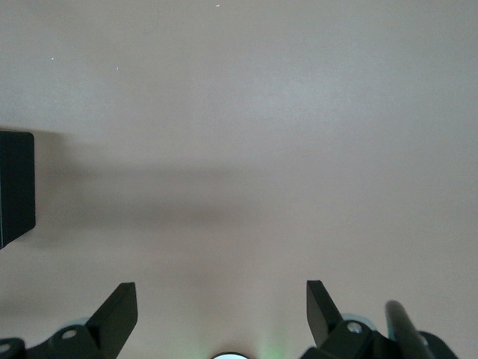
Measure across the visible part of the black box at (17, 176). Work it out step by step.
Physical size ≈ 21.9 cm
Edges: (17, 132), (17, 237)
Size in pixels = 237 − 132 = 105 px
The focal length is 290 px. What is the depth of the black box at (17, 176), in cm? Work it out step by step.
Distance from the camera = focal length × physical size ÷ size in pixels = 290 × 21.9 ÷ 105 = 60.5 cm
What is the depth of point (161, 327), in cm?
69.7
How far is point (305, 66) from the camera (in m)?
0.58
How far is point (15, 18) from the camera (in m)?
0.59
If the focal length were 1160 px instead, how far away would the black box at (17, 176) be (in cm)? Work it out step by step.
Distance from the camera = focal length × physical size ÷ size in pixels = 1160 × 21.9 ÷ 105 = 241.9 cm
